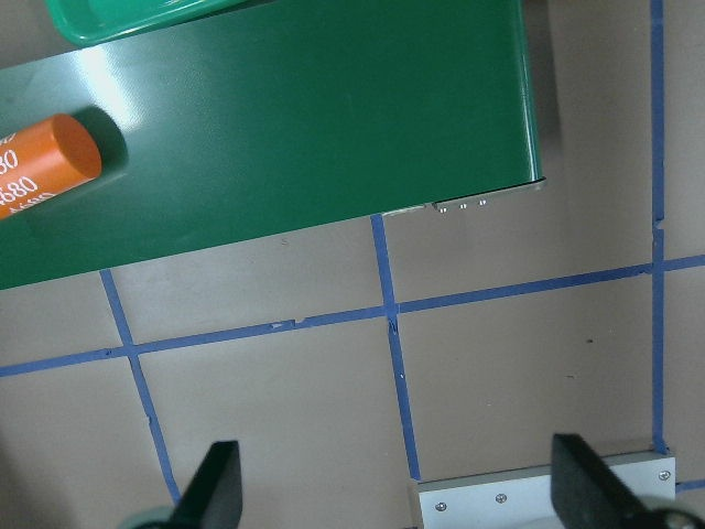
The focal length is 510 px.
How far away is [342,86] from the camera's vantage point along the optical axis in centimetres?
34.4

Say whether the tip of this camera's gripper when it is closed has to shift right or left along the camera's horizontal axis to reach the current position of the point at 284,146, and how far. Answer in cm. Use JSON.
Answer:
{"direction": "left", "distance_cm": 6.0}

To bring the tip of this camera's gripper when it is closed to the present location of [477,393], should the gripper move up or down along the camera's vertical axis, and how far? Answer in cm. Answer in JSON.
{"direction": "down", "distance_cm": 6.6}

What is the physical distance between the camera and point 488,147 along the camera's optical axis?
0.351m

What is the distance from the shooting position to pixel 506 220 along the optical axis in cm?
44.0

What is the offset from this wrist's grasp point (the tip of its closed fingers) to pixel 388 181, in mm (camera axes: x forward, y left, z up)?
(199, -12, 116)

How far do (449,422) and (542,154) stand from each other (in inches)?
10.37

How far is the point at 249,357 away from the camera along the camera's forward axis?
1.579 feet

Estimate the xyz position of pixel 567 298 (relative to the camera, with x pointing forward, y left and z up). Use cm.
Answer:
(45.9, -19.1, -3.0)

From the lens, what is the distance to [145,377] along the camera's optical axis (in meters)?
0.489

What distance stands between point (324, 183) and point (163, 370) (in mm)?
258

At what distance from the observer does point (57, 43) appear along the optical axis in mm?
405

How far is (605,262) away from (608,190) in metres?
0.064

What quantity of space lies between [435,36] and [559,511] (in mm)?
291

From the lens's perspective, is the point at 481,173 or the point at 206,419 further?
the point at 206,419

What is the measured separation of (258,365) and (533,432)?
0.275 m

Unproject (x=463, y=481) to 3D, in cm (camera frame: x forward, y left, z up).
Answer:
(51.4, -10.9, -21.7)

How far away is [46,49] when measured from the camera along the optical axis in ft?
1.333

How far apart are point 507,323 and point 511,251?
68 millimetres

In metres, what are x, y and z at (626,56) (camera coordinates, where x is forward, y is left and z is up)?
(0.400, -0.213, 0.163)

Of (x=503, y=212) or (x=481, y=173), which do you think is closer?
(x=481, y=173)

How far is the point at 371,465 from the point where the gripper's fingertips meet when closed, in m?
0.383

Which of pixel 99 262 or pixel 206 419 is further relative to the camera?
pixel 206 419

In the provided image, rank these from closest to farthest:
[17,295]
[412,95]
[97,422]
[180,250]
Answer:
[412,95] → [180,250] → [17,295] → [97,422]

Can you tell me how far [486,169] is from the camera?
0.355m

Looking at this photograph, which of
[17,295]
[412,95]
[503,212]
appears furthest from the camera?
[17,295]

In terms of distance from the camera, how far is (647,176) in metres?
0.427
